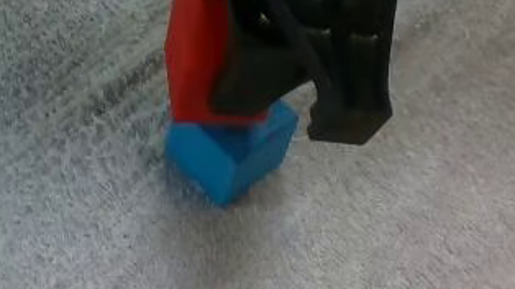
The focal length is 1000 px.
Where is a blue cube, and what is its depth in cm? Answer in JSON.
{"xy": [227, 160], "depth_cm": 43.6}
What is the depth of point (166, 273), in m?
0.45
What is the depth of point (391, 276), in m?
0.46
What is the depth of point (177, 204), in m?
0.47
